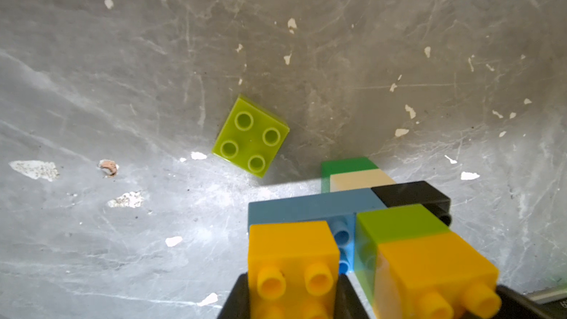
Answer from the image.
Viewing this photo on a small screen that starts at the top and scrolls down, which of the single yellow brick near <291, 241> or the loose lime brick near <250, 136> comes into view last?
the single yellow brick

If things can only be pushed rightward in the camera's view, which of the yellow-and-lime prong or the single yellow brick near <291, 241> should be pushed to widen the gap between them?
the yellow-and-lime prong

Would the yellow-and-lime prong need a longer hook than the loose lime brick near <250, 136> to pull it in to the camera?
no

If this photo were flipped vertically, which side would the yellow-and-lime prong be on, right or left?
right

